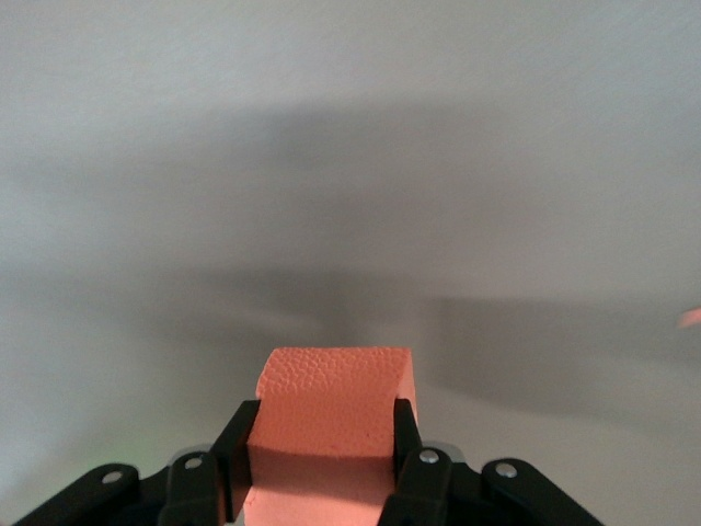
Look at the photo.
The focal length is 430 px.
Question: how far away is the block at column 329, row 422 from the camera in this shot
(in millimetres)
Answer: 143 millimetres

Question: What's the depth of pixel column 154, row 119 in this frame in millimetres?
Answer: 287 millimetres

Question: I'm wondering how far the block at column 329, row 422 is from pixel column 686, row 240. (in millimetres)
Answer: 192 millimetres

Question: Verify: pixel column 167, row 346 has smaller depth from the camera than pixel column 648, row 380. (Y/N)
Answer: N

Question: Checking: how far is pixel column 686, row 240 from my camera right now in millimetres?
Answer: 204 millimetres

Question: depth of pixel column 394, row 106
(in millimetres)
Answer: 231 millimetres

Question: the depth at pixel column 397, row 20 in millimetres?
Answer: 215 millimetres

Question: Please tell me the depth of pixel column 190, row 506 as seen from the camera. (in millimetres)
Answer: 89 millimetres

